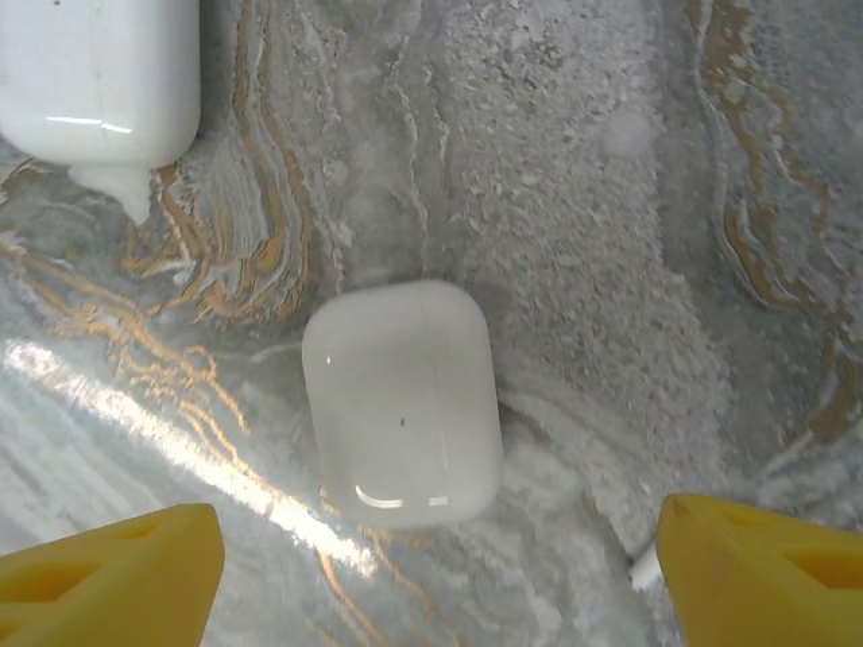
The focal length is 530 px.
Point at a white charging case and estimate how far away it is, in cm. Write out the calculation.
Position in the image: (397, 356)
Edge pixels: (385, 288), (423, 525)
Span in pixels = √((423 - 385)² + (525 - 288)²) = 240 px
True span ≈ 5.8 cm
Distance from the camera = focal length · true span / span in pixels = 530 · 5.8 / 240 = 12.8 cm
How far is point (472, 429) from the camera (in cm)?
12.4
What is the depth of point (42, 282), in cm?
13.3
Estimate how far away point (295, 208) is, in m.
0.132
